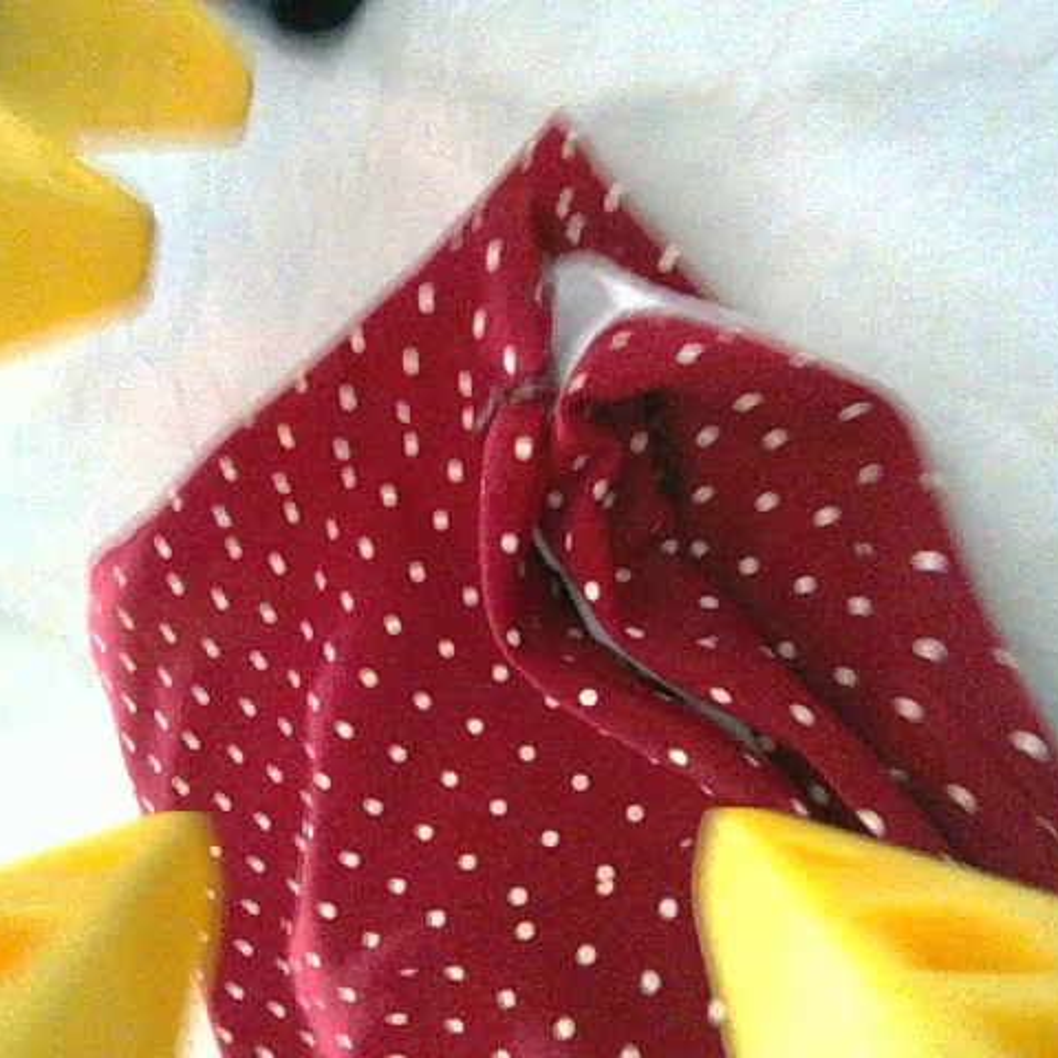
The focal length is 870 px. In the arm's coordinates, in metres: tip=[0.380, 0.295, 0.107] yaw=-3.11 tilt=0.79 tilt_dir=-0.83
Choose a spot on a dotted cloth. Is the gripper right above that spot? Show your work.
Dotted cloth: pixel (457, 761)
Where the gripper would land: (659, 774)
Offset right in the image ≈ -0.045 m
Offset up in the image ≈ -0.002 m
Image right, in the arm's axes = (cos(yaw), sin(yaw)) = (cos(-3.11), sin(-3.11)) = (-1.000, -0.032)
Image up, in the arm's axes = (-sin(yaw), cos(yaw)) = (0.032, -1.000)
Move = offset right × image right + offset up × image up = -0.045 × (-1.000, -0.032) + (-0.002) × (0.032, -1.000) = (0.045, 0.003) m
New position = tip + move = (0.380, 0.295) + (0.045, 0.003) = (0.425, 0.298) m
Distance to move = √(0.045² + 0.003²) = 0.045 m
Lined up (within 0.02 m)? 0.045 ≥ 0.02, so no
